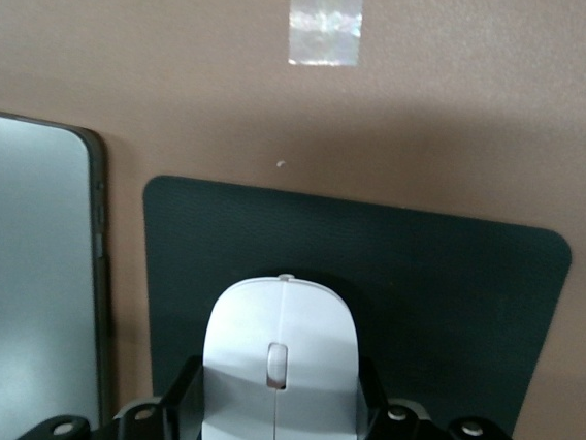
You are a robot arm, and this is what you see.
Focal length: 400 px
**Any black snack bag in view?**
No

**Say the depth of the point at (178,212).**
16.4 cm.

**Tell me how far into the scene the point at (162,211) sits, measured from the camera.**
About 16.6 cm from the camera.

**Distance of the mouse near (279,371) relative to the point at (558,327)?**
I'd say 10.4 cm.

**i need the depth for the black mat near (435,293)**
That's 14.9 cm.

